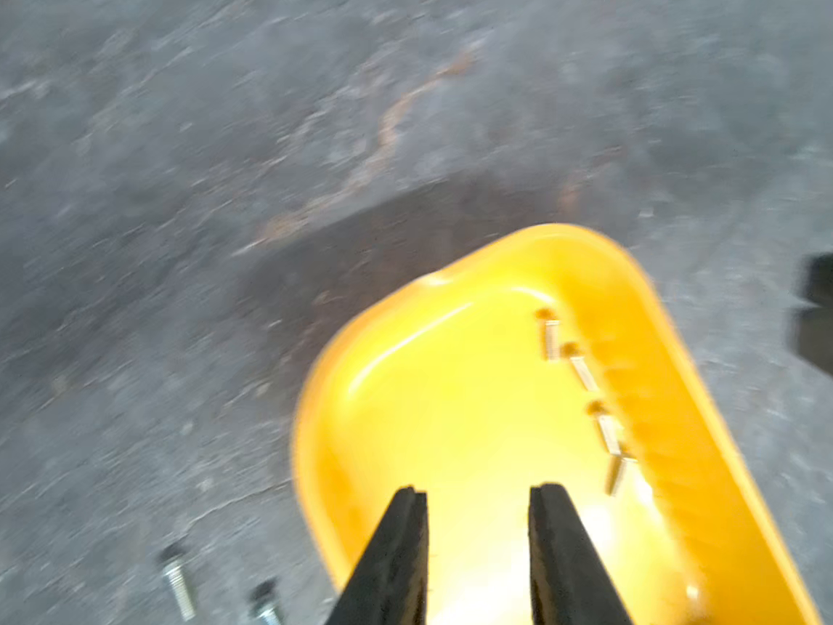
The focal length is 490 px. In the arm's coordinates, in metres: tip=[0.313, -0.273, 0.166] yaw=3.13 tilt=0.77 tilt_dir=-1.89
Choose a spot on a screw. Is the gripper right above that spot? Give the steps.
Screw: at (171, 559)
Spot straight below the gripper: (380, 438)
Error right in the picture ≈ -0.086 m
Error up in the picture ≈ -0.043 m
Picture right, in the arm's axes = (cos(yaw), sin(yaw)) = (cos(3.13), sin(3.13)) = (-1.000, 0.012)
Picture up, in the arm's axes = (-sin(yaw), cos(yaw)) = (-0.012, -1.000)
Move = error right × picture right + error up × picture up = -0.086 × (-1.000, 0.012) + (-0.043) × (-0.012, -1.000) = (0.087, 0.042) m
Target = tip + move = (0.313, -0.273) + (0.087, 0.042) = (0.400, -0.231) m
Length of the move = √(0.087² + 0.042²) = 0.097 m
Lined up (within 0.02 m)? 0.097 ≥ 0.02, so no
